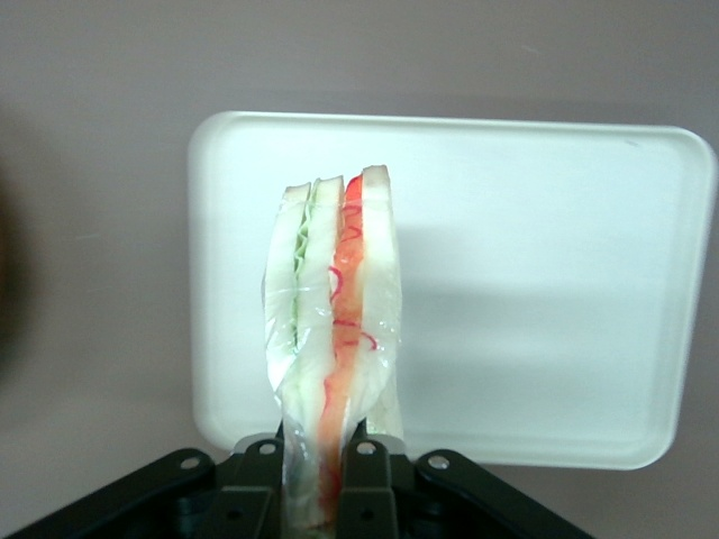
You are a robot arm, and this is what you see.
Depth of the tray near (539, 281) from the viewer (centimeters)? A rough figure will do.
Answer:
Depth: 34 cm.
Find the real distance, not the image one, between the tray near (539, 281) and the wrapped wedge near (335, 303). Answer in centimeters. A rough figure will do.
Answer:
Just about 25 cm.
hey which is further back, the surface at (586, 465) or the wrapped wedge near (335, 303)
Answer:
The more distant is the surface at (586, 465).
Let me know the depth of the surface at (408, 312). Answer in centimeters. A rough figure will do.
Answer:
Around 35 cm.
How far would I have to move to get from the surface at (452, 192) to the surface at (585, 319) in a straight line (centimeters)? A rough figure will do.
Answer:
Close to 15 cm.
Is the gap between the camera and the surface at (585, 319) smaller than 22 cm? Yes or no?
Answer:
No
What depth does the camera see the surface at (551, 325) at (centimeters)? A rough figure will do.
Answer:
It's 35 cm away.
